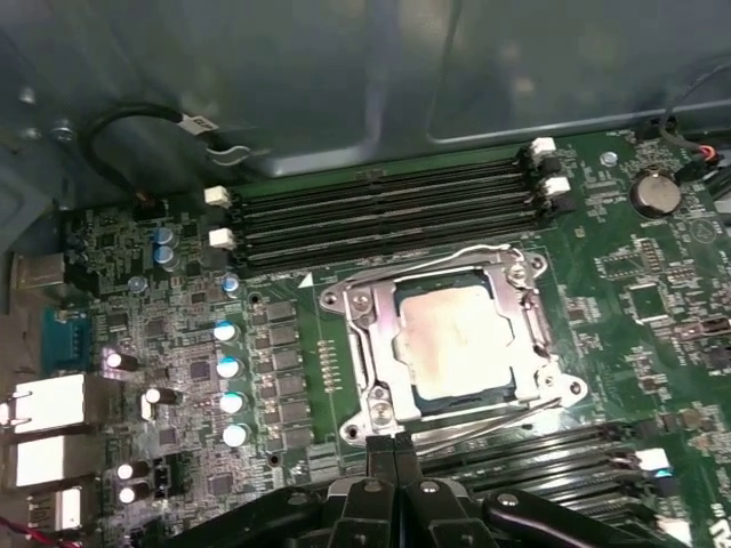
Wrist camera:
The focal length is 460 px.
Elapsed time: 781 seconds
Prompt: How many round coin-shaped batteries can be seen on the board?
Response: There is one coin-shaped battery.

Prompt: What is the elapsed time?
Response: The elapsed time is 781 seconds.

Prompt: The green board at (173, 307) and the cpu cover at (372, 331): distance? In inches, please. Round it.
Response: 3

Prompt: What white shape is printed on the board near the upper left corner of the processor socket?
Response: A small white triangle is printed there.

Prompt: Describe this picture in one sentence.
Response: A dark gripper is positioned over a green computer motherboard inside a metal case, with a processor held in a silver frame and memory slots on either side of it.

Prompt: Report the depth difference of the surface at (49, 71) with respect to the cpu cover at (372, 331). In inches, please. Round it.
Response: -2

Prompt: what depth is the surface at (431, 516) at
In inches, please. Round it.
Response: 4

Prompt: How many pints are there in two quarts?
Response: There are four pints in two quarts.

